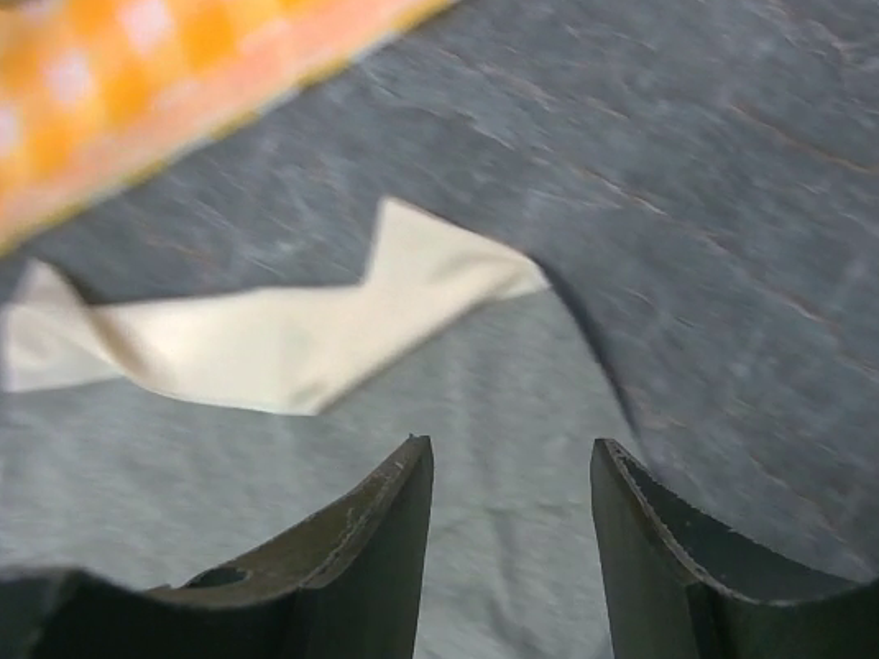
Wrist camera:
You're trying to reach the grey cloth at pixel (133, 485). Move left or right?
left

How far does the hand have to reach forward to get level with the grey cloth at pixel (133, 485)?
8.1 cm

